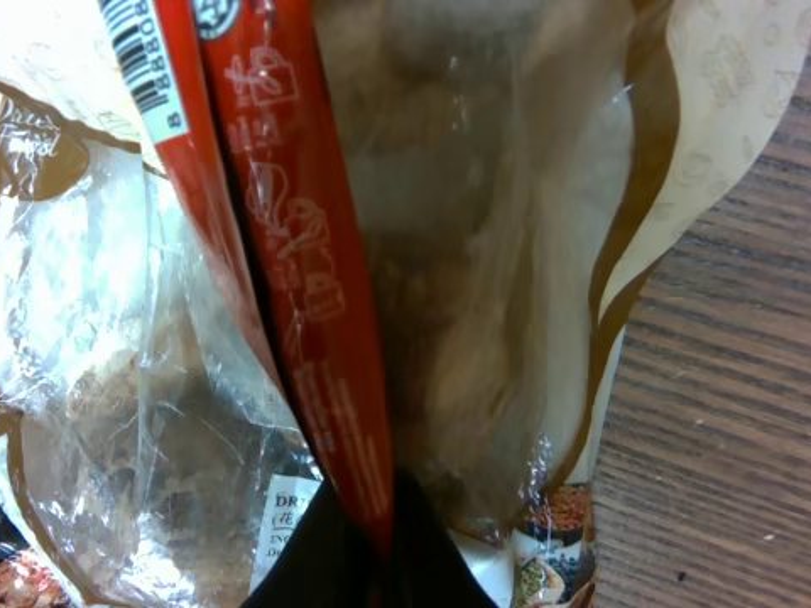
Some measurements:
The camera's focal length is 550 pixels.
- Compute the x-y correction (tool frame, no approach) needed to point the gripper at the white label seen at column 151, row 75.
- 27 mm left, then 69 mm up
